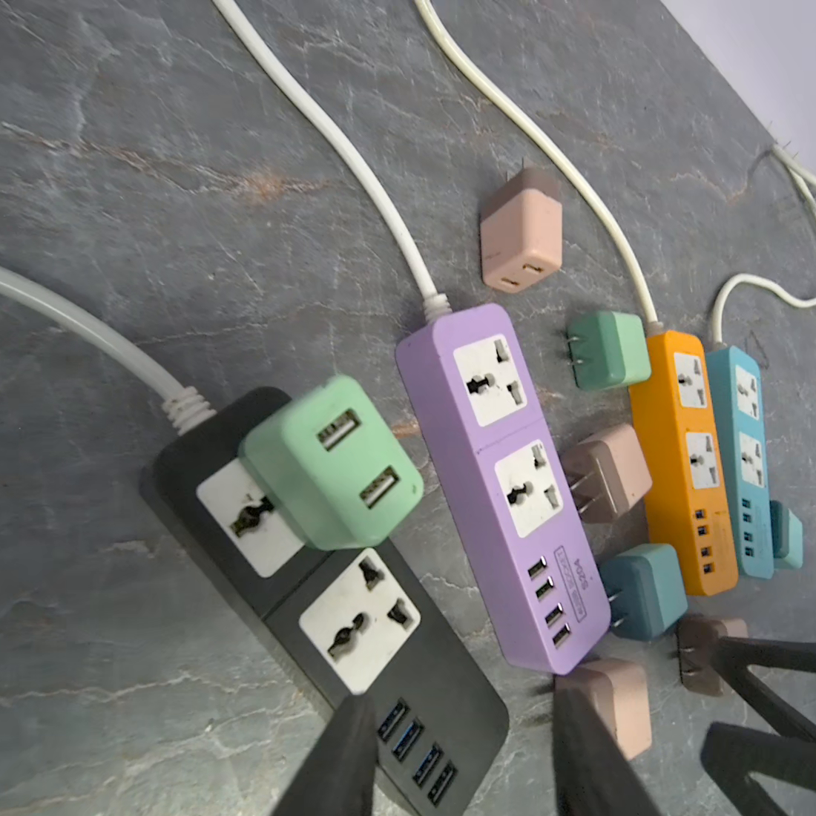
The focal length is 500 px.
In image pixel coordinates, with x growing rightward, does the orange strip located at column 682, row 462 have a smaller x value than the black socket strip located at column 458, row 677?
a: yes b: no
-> b
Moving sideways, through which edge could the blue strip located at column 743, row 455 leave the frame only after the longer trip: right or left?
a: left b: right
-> a
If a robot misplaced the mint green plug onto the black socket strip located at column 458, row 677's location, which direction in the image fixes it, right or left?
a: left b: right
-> a
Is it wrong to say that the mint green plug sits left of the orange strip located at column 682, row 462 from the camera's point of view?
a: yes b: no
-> b
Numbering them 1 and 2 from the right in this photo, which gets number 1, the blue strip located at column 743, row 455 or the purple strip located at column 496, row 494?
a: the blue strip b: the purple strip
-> a
